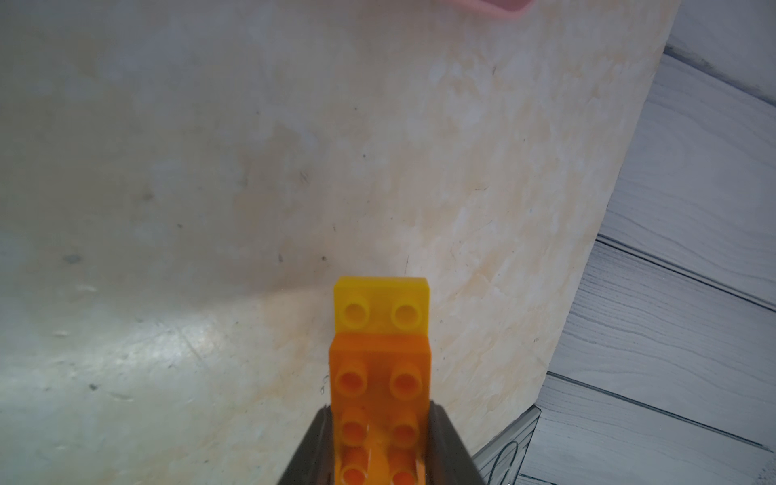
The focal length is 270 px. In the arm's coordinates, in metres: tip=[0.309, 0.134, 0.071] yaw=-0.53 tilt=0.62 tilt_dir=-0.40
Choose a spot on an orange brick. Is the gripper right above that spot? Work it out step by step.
Orange brick: at (380, 369)
Going straight down, the gripper lands at: (384, 411)
Gap right in the image ~ -0.004 m
Gap up in the image ~ 0.023 m
Image right, in the arm's axes = (cos(yaw), sin(yaw)) = (cos(-0.53), sin(-0.53)) = (0.863, -0.506)
Image up, in the arm's axes = (-sin(yaw), cos(yaw)) = (0.506, 0.863)
Move = gap right * image right + gap up * image up = -0.004 * (0.863, -0.506) + 0.023 * (0.506, 0.863) = (0.008, 0.022) m
Target = tip + move = (0.309, 0.134) + (0.008, 0.022) = (0.317, 0.156) m
Length of the move = sqrt(0.008**2 + 0.022**2) = 0.023 m
Lined up (within 0.02 m)? 0.023 >= 0.02, so no
